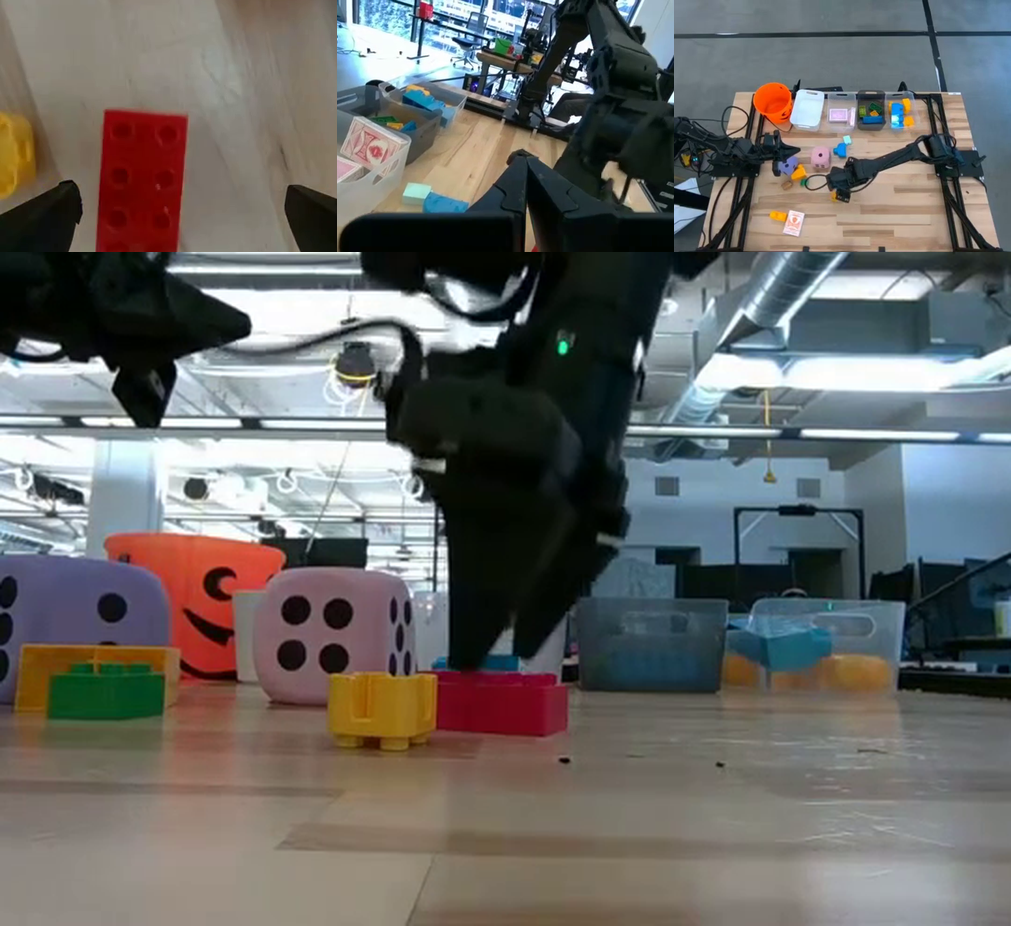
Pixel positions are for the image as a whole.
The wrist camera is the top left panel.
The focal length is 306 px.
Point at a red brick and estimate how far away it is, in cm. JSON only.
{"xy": [140, 191], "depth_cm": 11.1}
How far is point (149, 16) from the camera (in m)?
0.134
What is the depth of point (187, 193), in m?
0.140
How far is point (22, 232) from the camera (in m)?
0.070
